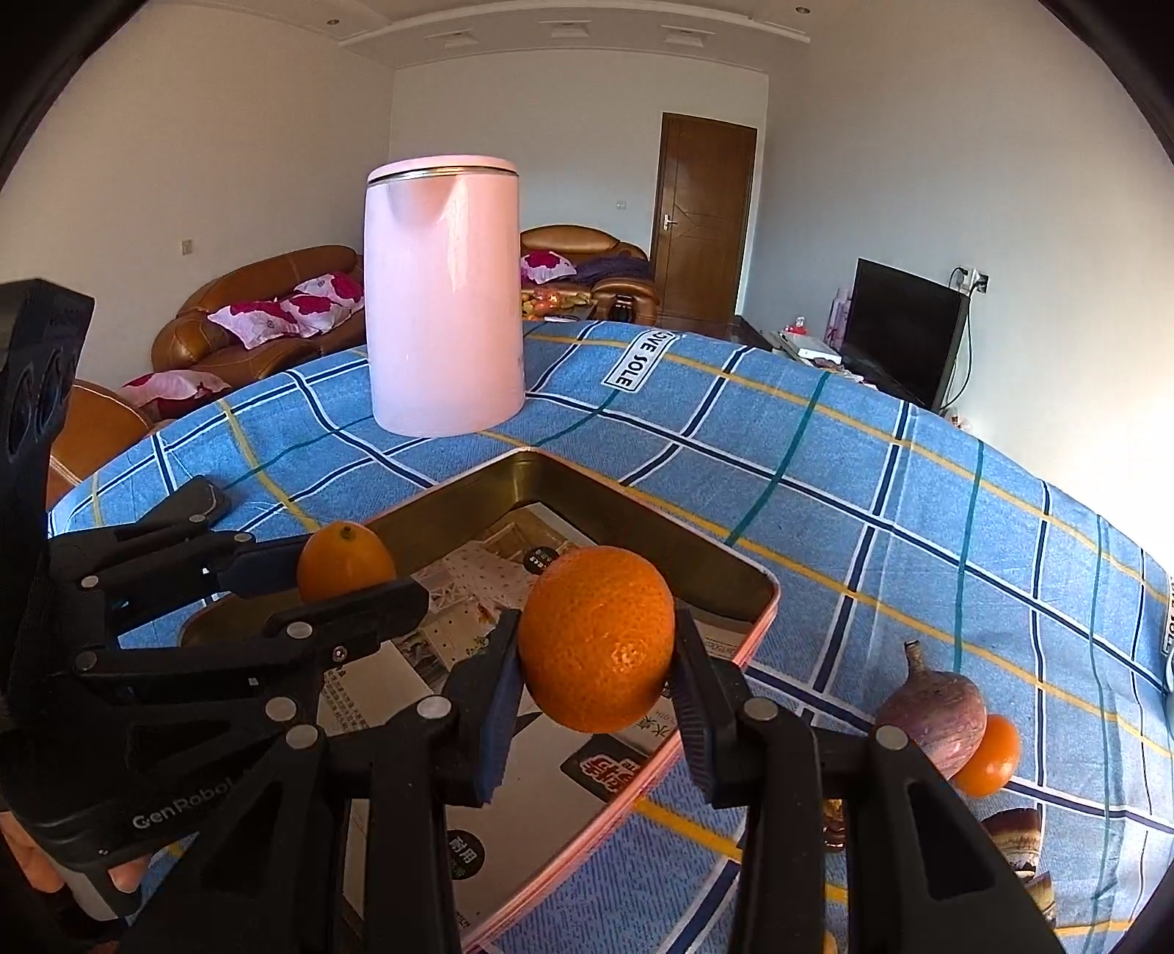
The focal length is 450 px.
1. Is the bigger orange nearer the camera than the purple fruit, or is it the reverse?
The bigger orange.
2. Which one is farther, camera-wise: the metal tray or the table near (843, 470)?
The table.
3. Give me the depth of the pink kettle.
Roughly 11.0 inches.
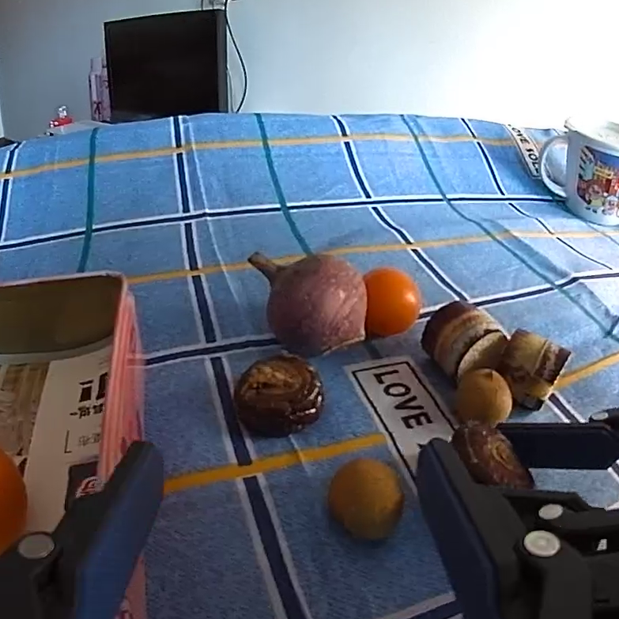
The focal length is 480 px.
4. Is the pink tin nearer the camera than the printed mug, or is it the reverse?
The pink tin.
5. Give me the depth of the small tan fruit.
Roughly 5.8 inches.
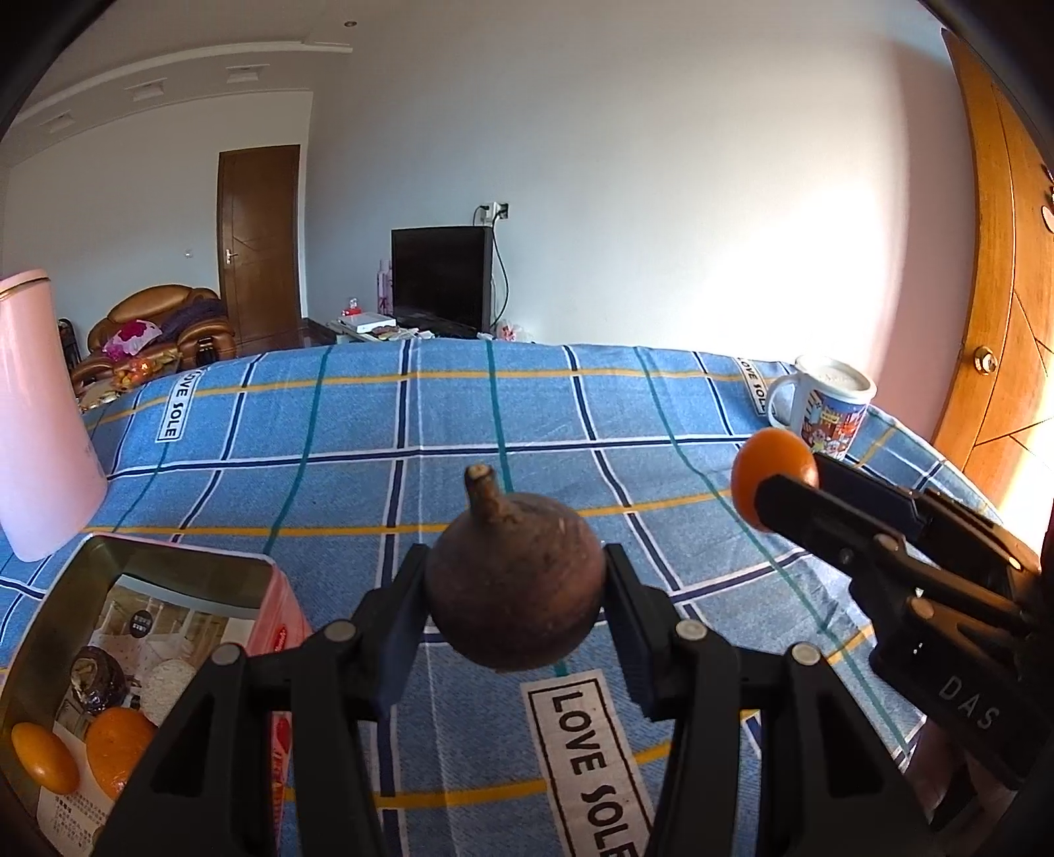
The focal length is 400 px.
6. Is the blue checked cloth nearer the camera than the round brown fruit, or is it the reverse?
The round brown fruit.
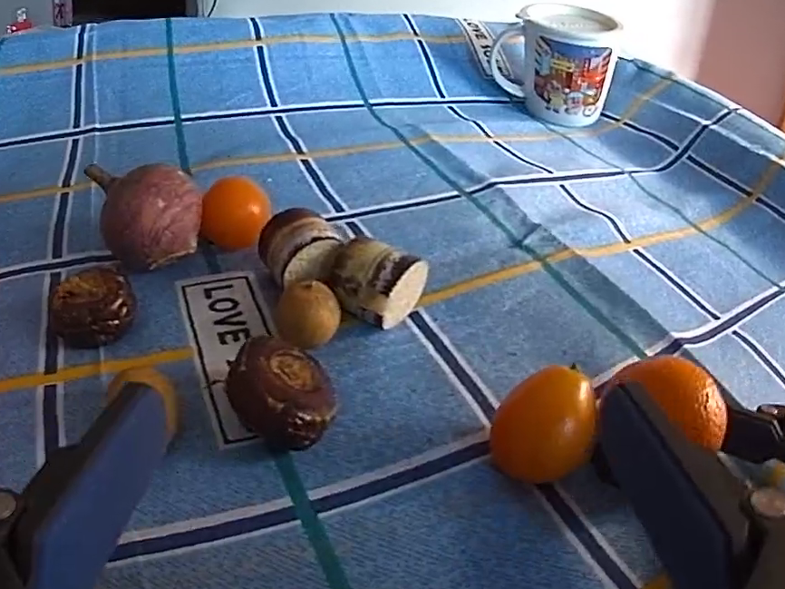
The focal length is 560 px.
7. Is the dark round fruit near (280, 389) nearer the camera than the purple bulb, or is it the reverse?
The dark round fruit.
